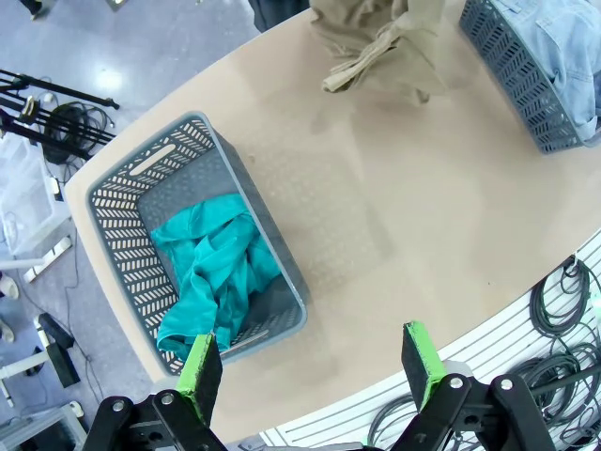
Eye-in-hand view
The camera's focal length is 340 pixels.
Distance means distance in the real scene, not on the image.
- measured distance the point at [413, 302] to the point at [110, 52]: 77.3 inches
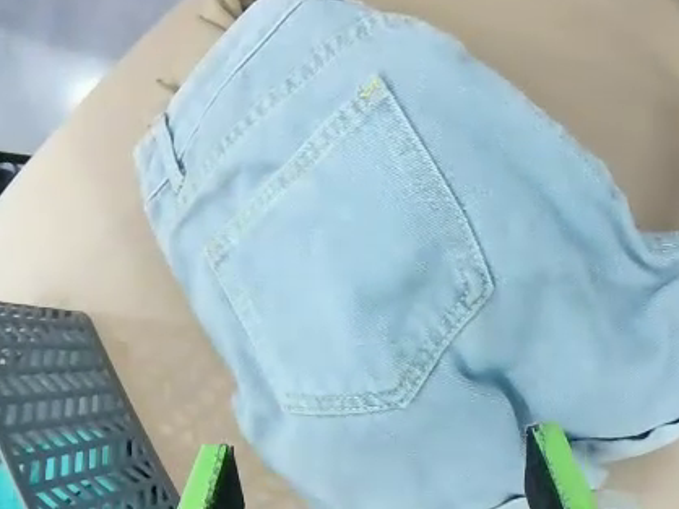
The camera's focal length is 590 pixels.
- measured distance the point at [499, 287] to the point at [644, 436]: 4.3 inches
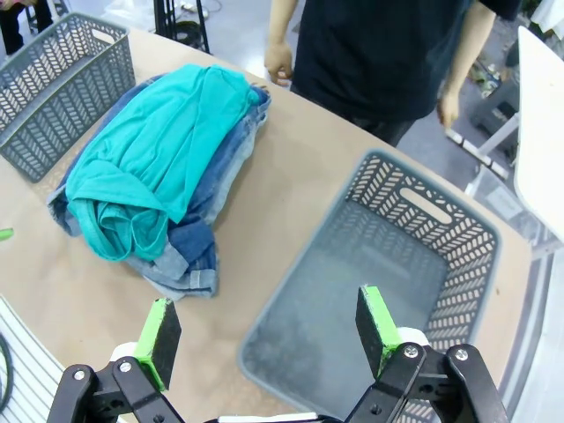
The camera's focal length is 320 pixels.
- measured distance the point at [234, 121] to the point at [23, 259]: 15.7 inches
